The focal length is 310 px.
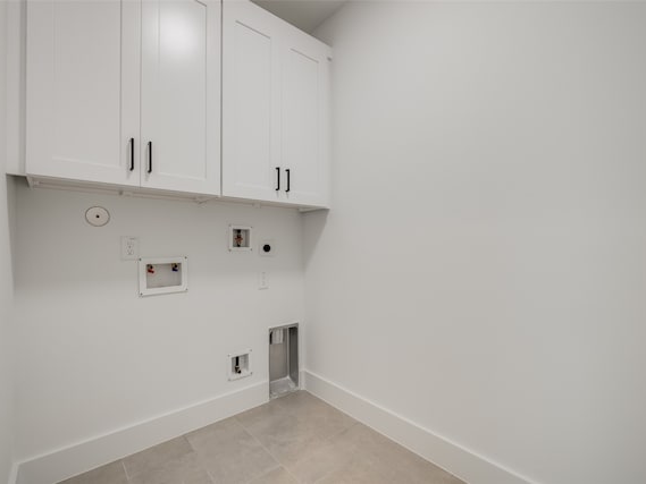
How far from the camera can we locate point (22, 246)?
1.37 m

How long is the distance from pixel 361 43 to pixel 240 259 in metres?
1.64

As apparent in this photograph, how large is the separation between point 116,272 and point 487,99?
6.77 feet

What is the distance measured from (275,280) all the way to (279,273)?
0.06 m

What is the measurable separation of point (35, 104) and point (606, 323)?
2.32m

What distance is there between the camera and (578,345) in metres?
1.21

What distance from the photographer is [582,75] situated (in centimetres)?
120

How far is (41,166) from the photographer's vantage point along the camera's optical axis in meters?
1.18

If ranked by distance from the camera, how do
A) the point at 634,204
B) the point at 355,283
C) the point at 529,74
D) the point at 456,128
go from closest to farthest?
1. the point at 634,204
2. the point at 529,74
3. the point at 456,128
4. the point at 355,283

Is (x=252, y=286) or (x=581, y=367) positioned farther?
(x=252, y=286)

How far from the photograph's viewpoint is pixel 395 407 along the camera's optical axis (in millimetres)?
1827

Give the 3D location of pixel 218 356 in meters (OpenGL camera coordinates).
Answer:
(-0.69, -0.75, -1.98)

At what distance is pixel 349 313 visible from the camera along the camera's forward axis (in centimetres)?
211

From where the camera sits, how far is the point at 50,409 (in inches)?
56.2

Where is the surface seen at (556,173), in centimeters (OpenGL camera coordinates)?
(94, 27, -125)

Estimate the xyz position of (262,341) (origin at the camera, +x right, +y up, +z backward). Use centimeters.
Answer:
(-44, -72, -220)

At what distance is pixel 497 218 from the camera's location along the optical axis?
55.7 inches

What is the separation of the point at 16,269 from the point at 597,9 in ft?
8.60

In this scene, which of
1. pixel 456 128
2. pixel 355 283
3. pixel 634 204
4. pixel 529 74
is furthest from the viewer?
pixel 355 283

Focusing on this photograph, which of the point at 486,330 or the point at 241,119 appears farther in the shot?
the point at 241,119

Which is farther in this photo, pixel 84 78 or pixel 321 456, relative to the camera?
pixel 321 456

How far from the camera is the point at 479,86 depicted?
1.48 meters

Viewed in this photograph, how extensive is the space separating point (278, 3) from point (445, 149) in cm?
156
